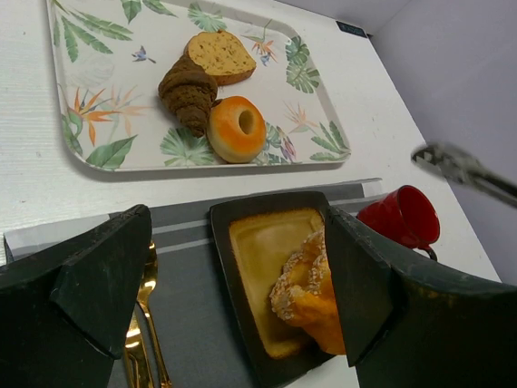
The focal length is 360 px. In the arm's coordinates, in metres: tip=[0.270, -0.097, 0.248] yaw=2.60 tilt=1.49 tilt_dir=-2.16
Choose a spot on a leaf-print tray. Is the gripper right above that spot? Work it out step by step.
Leaf-print tray: pixel (121, 30)
Spot straight below the gripper: (105, 317)
Offset right in the image: about -0.065 m (measured parallel to the ground, though from here the point appears right of the landing spot)
Offset up in the image: about 0.355 m
Image right, in the arm's axes = (cos(yaw), sin(yaw)) = (cos(2.60), sin(2.60)) = (-0.857, 0.516)
Image up, in the arm's axes = (-sin(yaw), cos(yaw)) = (-0.516, -0.857)
Move = offset right * image right + offset up * image up = -0.065 * (-0.857, 0.516) + 0.355 * (-0.516, -0.857) = (-0.127, -0.338) m
New position = tip + move = (0.270, -0.097) + (-0.127, -0.338) = (0.143, -0.435) m
Distance to move = sqrt((-0.127)^2 + (-0.338)^2) = 0.361 m
Lined up (within 0.02 m)? 0.361 >= 0.02, so no
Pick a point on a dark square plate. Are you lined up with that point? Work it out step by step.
Dark square plate: pixel (272, 372)
Spot straight below the gripper: (105, 317)
Offset right in the image: about 0.166 m
Offset up in the image: about -0.035 m
Image right, in the arm's axes = (cos(yaw), sin(yaw)) = (cos(2.60), sin(2.60)) = (-0.857, 0.516)
Image up, in the arm's axes = (-sin(yaw), cos(yaw)) = (-0.516, -0.857)
Move = offset right * image right + offset up * image up = 0.166 * (-0.857, 0.516) + (-0.035) * (-0.516, -0.857) = (-0.124, 0.116) m
New position = tip + move = (0.270, -0.097) + (-0.124, 0.116) = (0.146, 0.019) m
Distance to move = sqrt((-0.124)^2 + 0.116^2) = 0.170 m
Lined up (within 0.02 m)? 0.170 >= 0.02, so no
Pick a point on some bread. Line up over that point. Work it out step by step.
Bread: pixel (218, 52)
Spot straight below the gripper: (105, 317)
Offset right in the image: about 0.065 m
Offset up in the image: about 0.368 m
Image right, in the arm's axes = (cos(yaw), sin(yaw)) = (cos(2.60), sin(2.60)) = (-0.857, 0.516)
Image up, in the arm's axes = (-sin(yaw), cos(yaw)) = (-0.516, -0.857)
Move = offset right * image right + offset up * image up = 0.065 * (-0.857, 0.516) + 0.368 * (-0.516, -0.857) = (-0.246, -0.282) m
New position = tip + move = (0.270, -0.097) + (-0.246, -0.282) = (0.024, -0.379) m
Distance to move = sqrt((-0.246)^2 + (-0.282)^2) = 0.374 m
Lined up already (within 0.02 m)? 0.374 >= 0.02, so no
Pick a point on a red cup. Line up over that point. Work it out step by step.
Red cup: pixel (404, 222)
Spot straight below the gripper: (105, 317)
Offset right in the image: about 0.340 m
Offset up in the image: about 0.149 m
Image right, in the arm's axes = (cos(yaw), sin(yaw)) = (cos(2.60), sin(2.60)) = (-0.857, 0.516)
Image up, in the arm's axes = (-sin(yaw), cos(yaw)) = (-0.516, -0.857)
Move = offset right * image right + offset up * image up = 0.340 * (-0.857, 0.516) + 0.149 * (-0.516, -0.857) = (-0.368, 0.048) m
New position = tip + move = (0.270, -0.097) + (-0.368, 0.048) = (-0.098, -0.049) m
Distance to move = sqrt((-0.368)^2 + 0.048^2) = 0.371 m
Lined up already (within 0.02 m)? 0.371 >= 0.02, so no
